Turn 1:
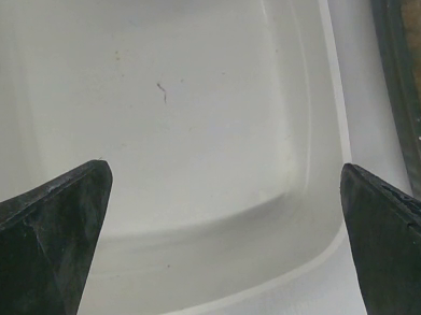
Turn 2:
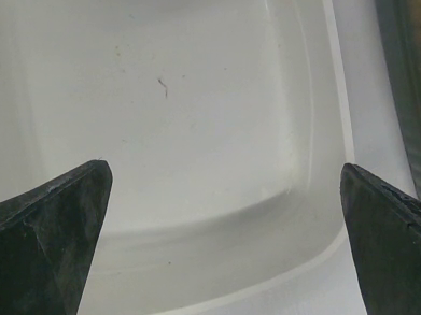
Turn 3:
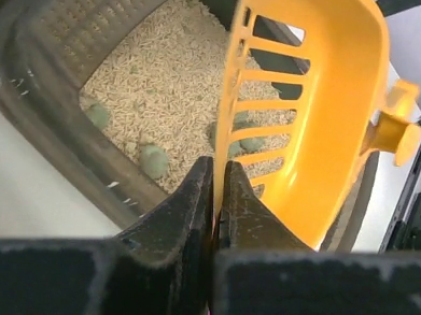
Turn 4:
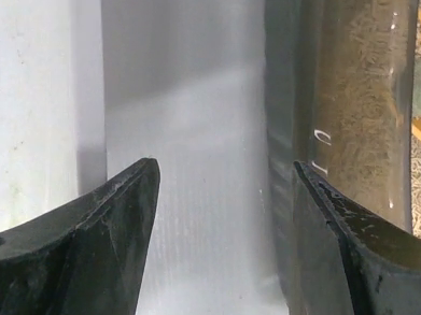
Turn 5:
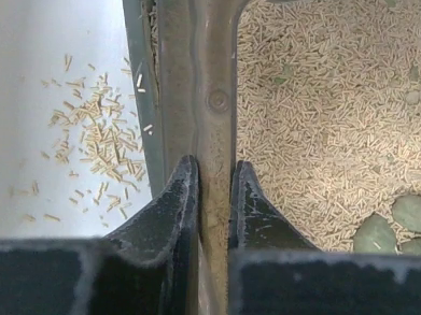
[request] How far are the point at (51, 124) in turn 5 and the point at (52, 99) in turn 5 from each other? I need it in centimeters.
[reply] The actual distance between the point at (51, 124) in turn 5 and the point at (52, 99) in turn 5 is close to 1.6 cm.
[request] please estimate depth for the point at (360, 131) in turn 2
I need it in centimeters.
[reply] From the lens, the point at (360, 131) in turn 2 is about 42.2 cm away.
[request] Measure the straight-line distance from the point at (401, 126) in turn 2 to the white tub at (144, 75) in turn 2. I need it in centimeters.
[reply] A string stretched from the point at (401, 126) in turn 2 to the white tub at (144, 75) in turn 2 would measure 26.0 cm.
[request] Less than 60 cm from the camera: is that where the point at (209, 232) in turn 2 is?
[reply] Yes.
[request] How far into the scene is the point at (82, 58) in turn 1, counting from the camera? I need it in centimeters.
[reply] Along the camera's viewing axis, the point at (82, 58) in turn 1 is 37.0 cm out.
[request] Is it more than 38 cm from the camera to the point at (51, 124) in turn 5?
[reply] No.
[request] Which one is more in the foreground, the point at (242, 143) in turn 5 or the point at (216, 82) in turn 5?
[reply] Between the point at (242, 143) in turn 5 and the point at (216, 82) in turn 5, the lens is nearest to the point at (216, 82) in turn 5.
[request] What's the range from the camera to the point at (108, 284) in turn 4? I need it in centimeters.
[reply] By my estimate, the point at (108, 284) in turn 4 is 10.4 cm from the camera.
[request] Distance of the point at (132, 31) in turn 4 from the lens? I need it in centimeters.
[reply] In camera coordinates, the point at (132, 31) in turn 4 has a depth of 19.6 cm.
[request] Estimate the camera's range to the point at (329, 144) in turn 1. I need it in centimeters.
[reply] The camera sees the point at (329, 144) in turn 1 at a depth of 36.8 cm.
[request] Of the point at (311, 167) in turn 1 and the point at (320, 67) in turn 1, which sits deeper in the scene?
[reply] Of the point at (311, 167) in turn 1 and the point at (320, 67) in turn 1, the one farther from the camera is the point at (311, 167) in turn 1.
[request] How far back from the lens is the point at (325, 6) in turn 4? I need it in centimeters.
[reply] The z-distance from the camera to the point at (325, 6) in turn 4 is 14.9 cm.
